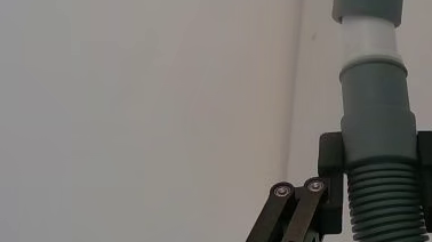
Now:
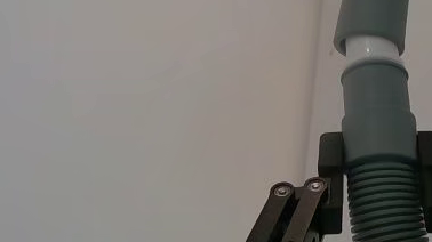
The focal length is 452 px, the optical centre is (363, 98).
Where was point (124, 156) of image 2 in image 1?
[99, 151]
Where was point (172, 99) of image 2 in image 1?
[148, 89]
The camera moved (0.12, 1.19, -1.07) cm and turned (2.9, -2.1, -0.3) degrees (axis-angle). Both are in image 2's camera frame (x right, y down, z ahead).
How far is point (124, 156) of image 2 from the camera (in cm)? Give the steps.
Same point in image 1: (99, 151)
Lens distortion: small
Without the rotation = (99, 151) rotated by (-2.9, 2.1, 0.3) degrees = (119, 172)
Disparity in y = 172 - 156 = 16 px
Pixels from centre = 172 - 98 = 74 px
Depth = (focal length * move down - pixels from centre * move ahead) / disparity = (452 * 1.19 - 74 * (-1.07)) / 16 = (537.88 - (-79.18)) / 16 = 617.06 / 16 = 38.6 cm
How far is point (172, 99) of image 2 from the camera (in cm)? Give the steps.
Same point in image 1: (148, 89)
Lens distortion: small
Without the rotation = (148, 89) rotated by (-2.9, 2.1, 0.3) degrees = (168, 111)
Disparity in y = 111 - 99 = 12 px
Pixels from centre = 111 - 98 = 13 px
Depth = (focal length * move down - pixels from centre * move ahead) / disparity = (452 * 1.19 - 13 * (-1.07)) / 12 = (537.88 - (-13.91)) / 12 = 551.79 / 12 = 46.0 cm
